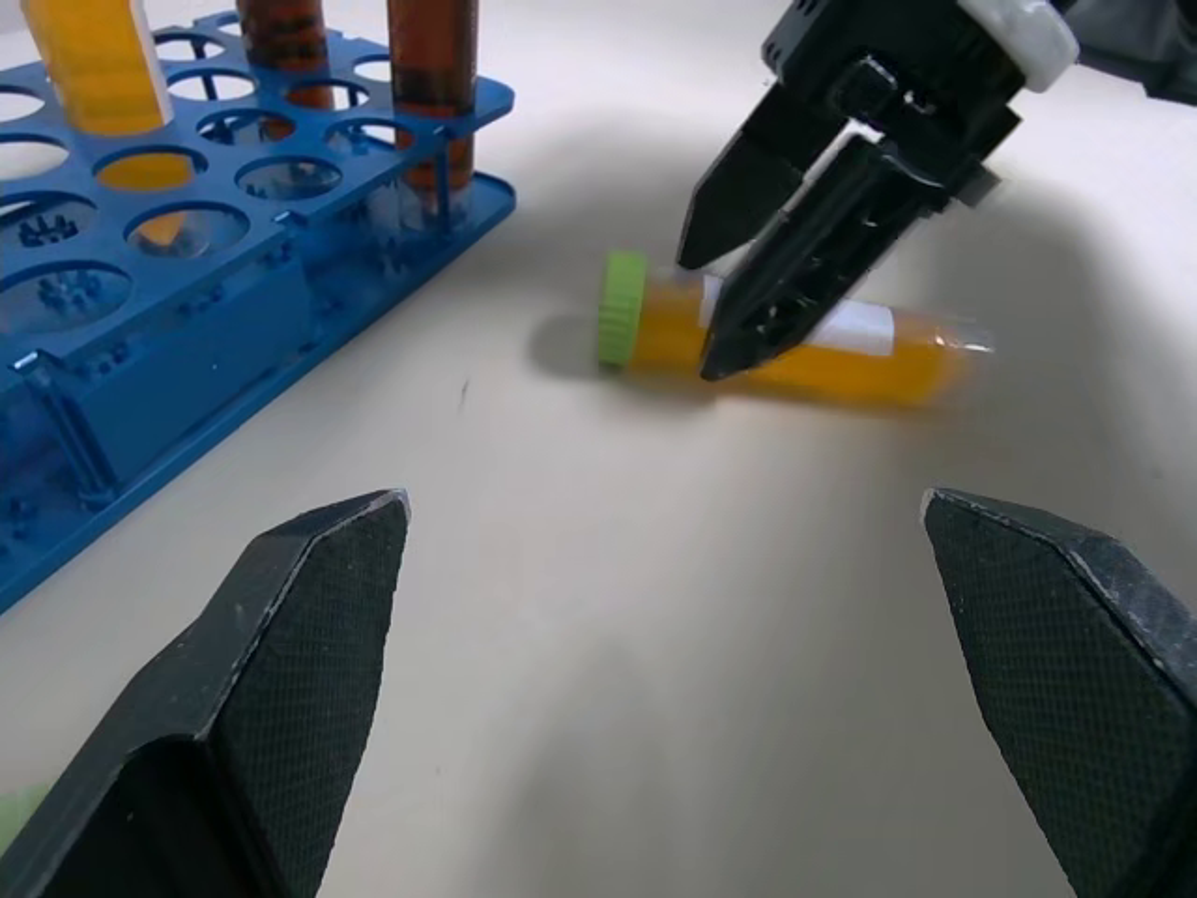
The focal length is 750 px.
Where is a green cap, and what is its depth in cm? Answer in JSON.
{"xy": [625, 279], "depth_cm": 20.7}
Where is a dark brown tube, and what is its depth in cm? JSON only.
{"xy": [434, 32], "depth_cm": 23.2}
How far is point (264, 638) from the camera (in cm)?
6.4
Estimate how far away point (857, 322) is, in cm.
21.0
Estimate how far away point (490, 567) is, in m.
0.172
